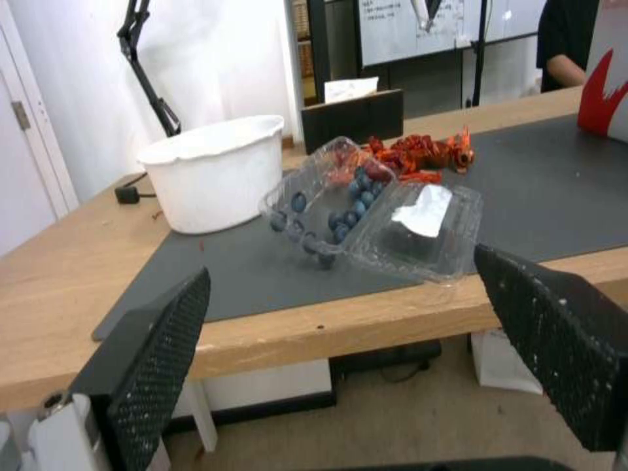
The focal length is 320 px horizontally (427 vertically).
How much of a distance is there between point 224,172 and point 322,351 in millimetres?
243

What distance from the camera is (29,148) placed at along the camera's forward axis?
27.40 inches

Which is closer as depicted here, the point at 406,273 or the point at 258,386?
the point at 406,273

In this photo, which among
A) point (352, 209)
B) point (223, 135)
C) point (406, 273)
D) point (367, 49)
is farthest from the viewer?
point (367, 49)

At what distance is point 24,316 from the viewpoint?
0.365 meters

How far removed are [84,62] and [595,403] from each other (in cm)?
104.8

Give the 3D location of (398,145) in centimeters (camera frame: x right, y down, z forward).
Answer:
(15.4, -12.4, 56.3)

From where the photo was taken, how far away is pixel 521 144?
21.31 inches

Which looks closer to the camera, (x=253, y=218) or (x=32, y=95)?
(x=253, y=218)

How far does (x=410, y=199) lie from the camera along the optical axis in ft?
1.234

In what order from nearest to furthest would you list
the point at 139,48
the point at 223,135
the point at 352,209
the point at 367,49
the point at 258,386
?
1. the point at 352,209
2. the point at 223,135
3. the point at 139,48
4. the point at 258,386
5. the point at 367,49

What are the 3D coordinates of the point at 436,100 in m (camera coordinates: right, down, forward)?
(1.128, -0.934, 2.837)

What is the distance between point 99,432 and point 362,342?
0.736 feet

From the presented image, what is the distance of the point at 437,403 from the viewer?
113.1cm

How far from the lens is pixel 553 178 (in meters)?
0.418

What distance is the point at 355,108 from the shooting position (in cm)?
71.1

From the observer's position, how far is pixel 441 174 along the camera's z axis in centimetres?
49.3

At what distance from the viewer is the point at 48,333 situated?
32.9 centimetres

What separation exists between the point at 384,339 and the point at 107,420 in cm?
23.1

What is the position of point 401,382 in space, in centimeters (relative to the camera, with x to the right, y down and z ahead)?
(35.0, 41.8, 122.2)

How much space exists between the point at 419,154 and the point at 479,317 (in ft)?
0.979

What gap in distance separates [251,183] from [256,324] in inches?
8.17

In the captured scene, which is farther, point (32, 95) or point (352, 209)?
point (32, 95)
